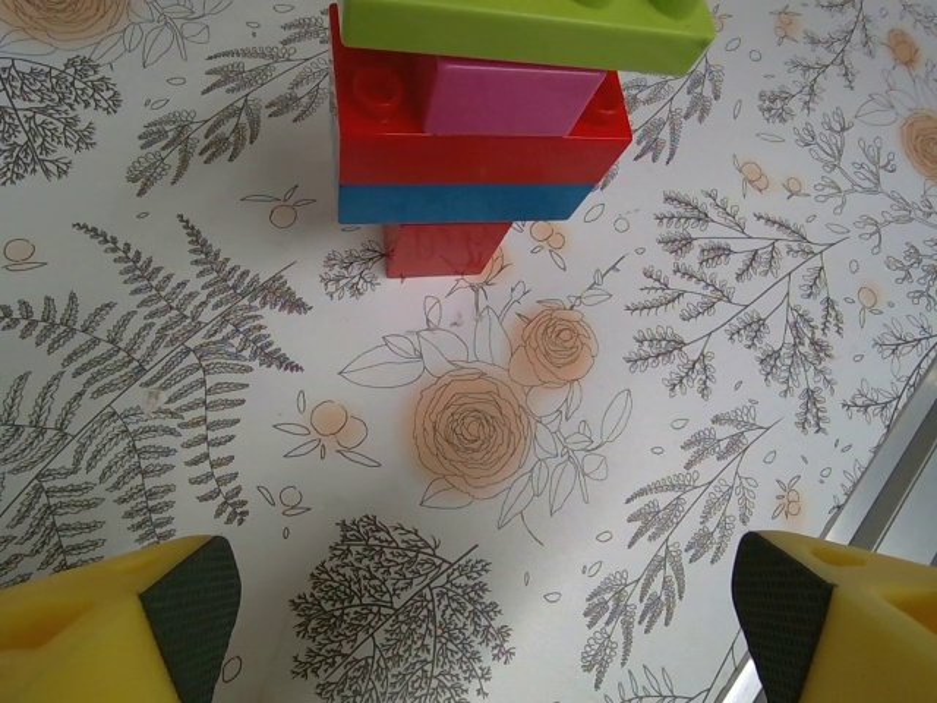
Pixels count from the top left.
How far in front of the end effector tip, along its axis, is the magenta brick at pixel (513, 100)? -> 4.7 cm
How far in front of the end effector tip, along its axis, is the metal rail at pixel (893, 500)? -> 9.5 cm
Need the vertical delta between the gripper's pointing axis and the magenta brick at pixel (513, 100) in tool coordinates. -> 6.8 cm up
left or right of the gripper, the metal rail at pixel (893, 500)? -> right
How far do I need to slide sideways to line up with the magenta brick at pixel (513, 100)? -> 0.5 cm to the right
